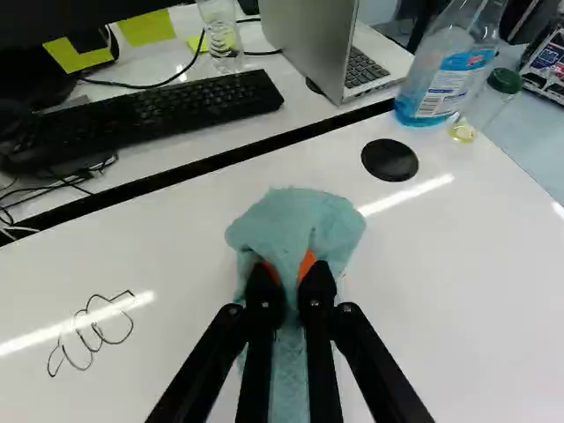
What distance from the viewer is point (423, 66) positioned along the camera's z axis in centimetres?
30.3

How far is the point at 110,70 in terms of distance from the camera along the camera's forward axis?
44.9 cm

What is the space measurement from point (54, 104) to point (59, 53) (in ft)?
0.51

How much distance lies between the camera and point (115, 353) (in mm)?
220

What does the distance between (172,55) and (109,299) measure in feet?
1.73

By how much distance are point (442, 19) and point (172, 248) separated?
1.523 feet

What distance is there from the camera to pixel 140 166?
33.3 centimetres

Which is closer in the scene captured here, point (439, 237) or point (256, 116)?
point (439, 237)

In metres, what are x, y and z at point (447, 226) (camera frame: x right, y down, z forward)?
(0.219, 0.011, 0.290)

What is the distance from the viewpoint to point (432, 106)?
1.101ft

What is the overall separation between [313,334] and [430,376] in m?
0.20

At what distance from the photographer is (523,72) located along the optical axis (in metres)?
1.58

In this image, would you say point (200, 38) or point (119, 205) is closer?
point (119, 205)

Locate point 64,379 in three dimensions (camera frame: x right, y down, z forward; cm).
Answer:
(-23.5, 16.8, 20.7)

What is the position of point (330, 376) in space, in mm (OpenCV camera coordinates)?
(17, 67, 89)

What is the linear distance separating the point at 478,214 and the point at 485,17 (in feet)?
0.83

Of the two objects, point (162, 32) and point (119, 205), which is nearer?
point (119, 205)

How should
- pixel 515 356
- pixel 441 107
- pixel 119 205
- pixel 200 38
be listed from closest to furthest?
pixel 515 356, pixel 119 205, pixel 441 107, pixel 200 38

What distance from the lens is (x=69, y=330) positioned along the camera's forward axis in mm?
227

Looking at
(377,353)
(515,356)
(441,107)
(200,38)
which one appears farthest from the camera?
(200,38)

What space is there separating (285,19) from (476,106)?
0.37 meters

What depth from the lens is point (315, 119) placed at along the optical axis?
381 mm

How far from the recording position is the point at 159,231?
0.29 metres
